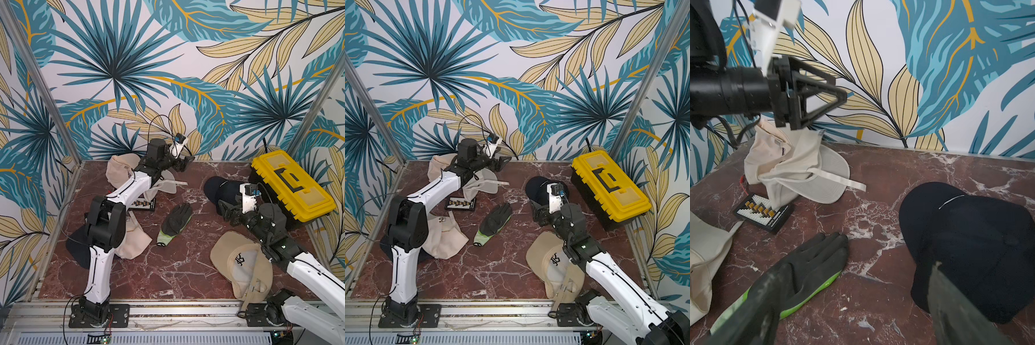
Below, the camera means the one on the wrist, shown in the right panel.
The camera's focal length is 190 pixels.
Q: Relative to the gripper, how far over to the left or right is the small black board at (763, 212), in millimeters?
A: Left 216 millimeters
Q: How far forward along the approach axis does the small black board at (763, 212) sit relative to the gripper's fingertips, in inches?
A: Approximately 12.1 inches
